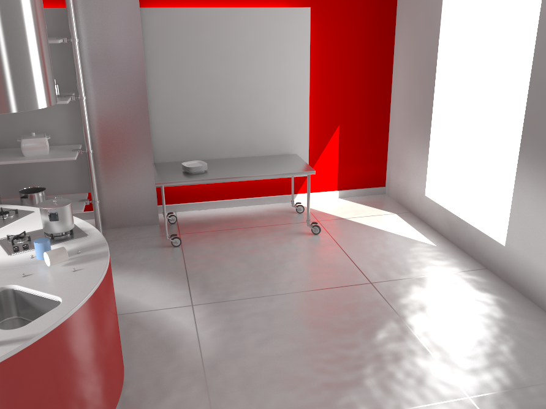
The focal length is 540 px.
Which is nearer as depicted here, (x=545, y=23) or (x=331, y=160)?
(x=545, y=23)

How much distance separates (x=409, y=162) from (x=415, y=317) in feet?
8.17

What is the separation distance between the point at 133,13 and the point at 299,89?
1.83m

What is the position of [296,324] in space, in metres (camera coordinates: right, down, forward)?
(0.17, 0.88, 3.99)

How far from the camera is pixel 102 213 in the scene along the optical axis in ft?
18.8

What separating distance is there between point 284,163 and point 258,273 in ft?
4.46

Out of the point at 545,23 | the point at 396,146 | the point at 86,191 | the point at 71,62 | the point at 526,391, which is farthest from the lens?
the point at 396,146

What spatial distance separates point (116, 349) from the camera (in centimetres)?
306

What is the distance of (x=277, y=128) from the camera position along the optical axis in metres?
5.93

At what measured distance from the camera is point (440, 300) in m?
4.28

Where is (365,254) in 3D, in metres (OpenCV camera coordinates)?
(0.88, 0.47, 5.12)

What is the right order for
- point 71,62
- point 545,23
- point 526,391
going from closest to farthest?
point 526,391 → point 545,23 → point 71,62

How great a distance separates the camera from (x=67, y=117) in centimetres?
542

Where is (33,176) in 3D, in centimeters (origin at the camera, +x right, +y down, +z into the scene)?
(-241, -29, 553)

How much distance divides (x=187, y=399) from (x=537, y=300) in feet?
9.09

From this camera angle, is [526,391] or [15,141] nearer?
[526,391]

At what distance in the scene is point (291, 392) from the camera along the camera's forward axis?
3.26m

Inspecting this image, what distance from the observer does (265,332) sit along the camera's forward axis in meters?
3.89

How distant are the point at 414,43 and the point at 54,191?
13.4ft

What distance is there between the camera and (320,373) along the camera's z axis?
11.3 feet

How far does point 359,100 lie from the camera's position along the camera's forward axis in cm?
635

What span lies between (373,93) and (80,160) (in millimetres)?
3342

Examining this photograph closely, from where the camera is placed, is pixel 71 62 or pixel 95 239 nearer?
pixel 95 239
